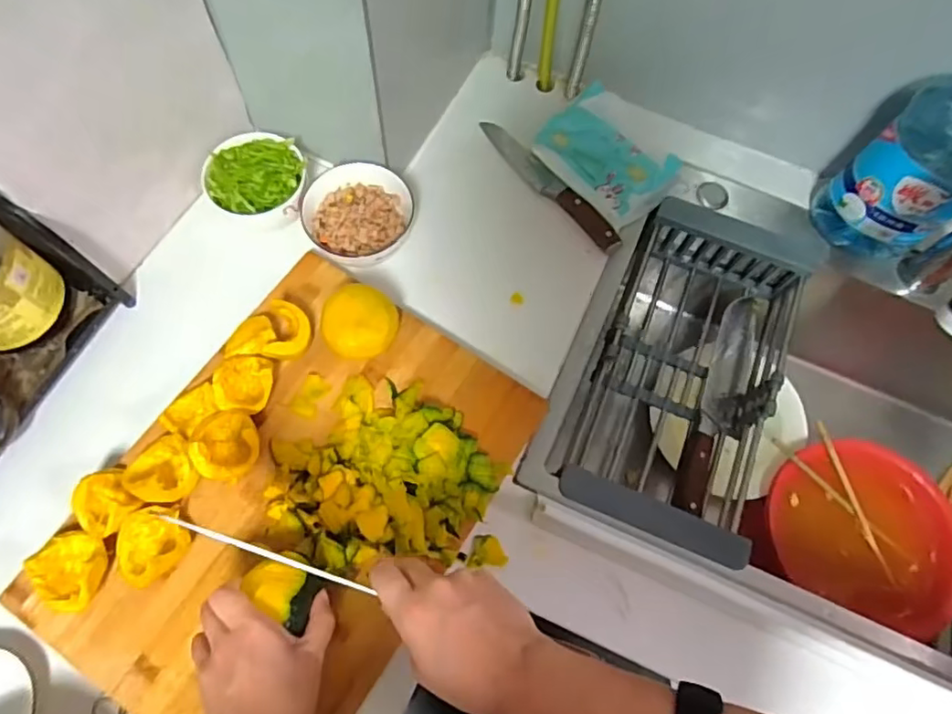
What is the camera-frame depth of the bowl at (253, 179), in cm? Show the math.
Opposite edges: (201, 179), (304, 179)
Actual size across the line of sight ≈ 11.3 cm
Size in pixels = 304 - 201 = 103 px
Focal length ≈ 580 px
Depth = focal length · actual size / size in pixels = 580 · 11.3 / 103 = 63.6 cm
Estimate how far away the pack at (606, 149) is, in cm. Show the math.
Opposite edges: (558, 111), (656, 205)
Actual size across the line of sight ≈ 14.8 cm
Size in pixels = √((656 - 558)² + (205 - 111)²) = 136 px
Depth = focal length · actual size / size in pixels = 580 · 14.8 / 136 = 63.1 cm
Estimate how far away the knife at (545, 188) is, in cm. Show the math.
Opposite edges: (479, 123), (616, 245)
Actual size across the line of sight ≈ 21.2 cm
Size in pixels = √((616 - 479)² + (245 - 123)²) = 183 px
Depth = focal length · actual size / size in pixels = 580 · 21.2 / 183 = 67.2 cm
